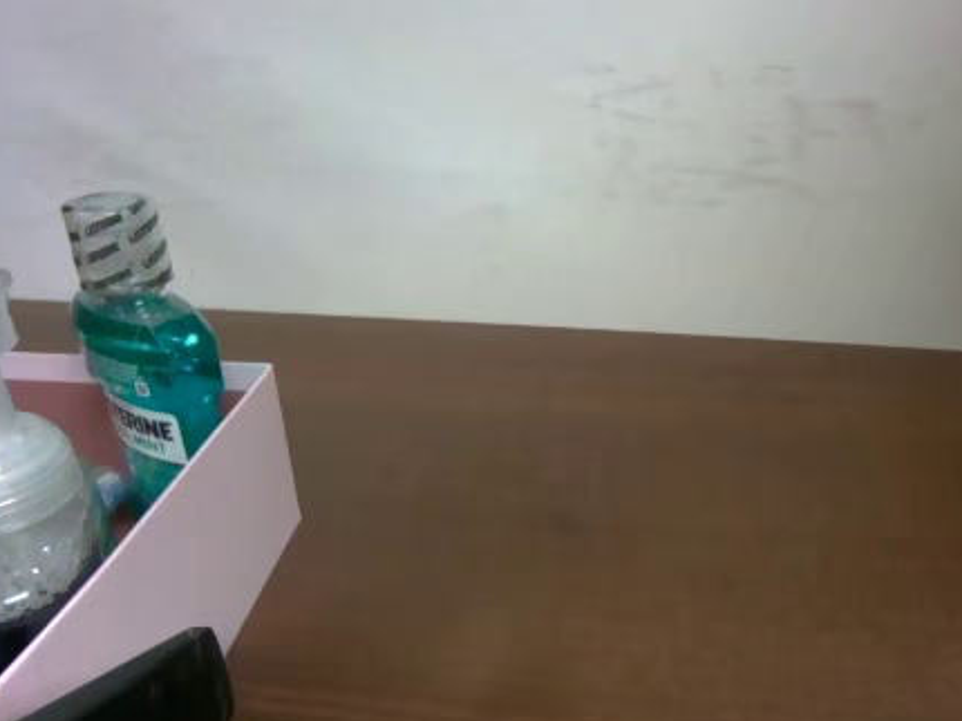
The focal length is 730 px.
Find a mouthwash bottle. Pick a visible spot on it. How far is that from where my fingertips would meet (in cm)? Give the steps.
Where the fingertips would meet: at (576, 667), depth ≈ 9.5 cm
Mouthwash bottle: at (148, 339), depth ≈ 29.4 cm
Ahead = object depth - fingertip depth = 29.4 - 9.5 = 19.9 cm
Right of the fingertips ≈ -17.5 cm
Down from the fingertips ≈ -6.0 cm
Straight-line distance = √(ahead² + right² + down²) = √(19.9² + (-17.5)² + (-6.0)²) = 27.2 cm
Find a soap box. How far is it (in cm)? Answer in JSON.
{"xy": [177, 581], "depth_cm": 26.9}
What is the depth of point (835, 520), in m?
0.406
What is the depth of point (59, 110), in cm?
56.4
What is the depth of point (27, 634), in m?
0.234
